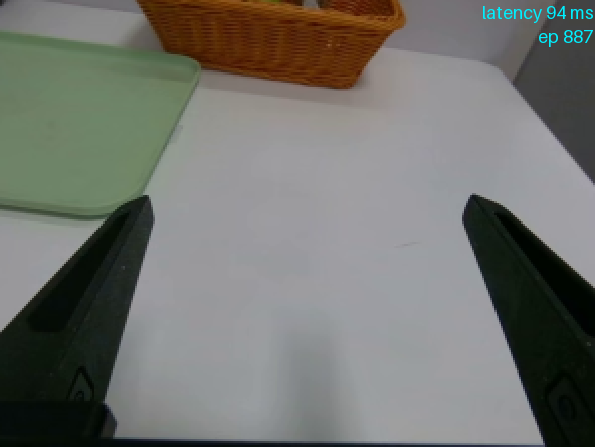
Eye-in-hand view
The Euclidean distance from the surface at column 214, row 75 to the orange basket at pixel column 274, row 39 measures 8 centimeters.
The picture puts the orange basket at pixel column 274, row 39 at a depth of 42 centimeters.
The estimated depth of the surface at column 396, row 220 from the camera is 32 centimeters.
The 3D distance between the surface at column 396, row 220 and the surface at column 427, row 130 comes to 16 centimeters.
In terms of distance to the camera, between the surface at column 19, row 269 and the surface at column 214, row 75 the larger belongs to the surface at column 214, row 75.
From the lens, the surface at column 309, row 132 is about 40 centimeters away.
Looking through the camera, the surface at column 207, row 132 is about 37 centimeters away.
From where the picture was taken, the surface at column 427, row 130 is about 43 centimeters away.
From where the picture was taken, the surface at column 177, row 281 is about 25 centimeters away.
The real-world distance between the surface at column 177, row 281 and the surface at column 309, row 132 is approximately 21 centimeters.
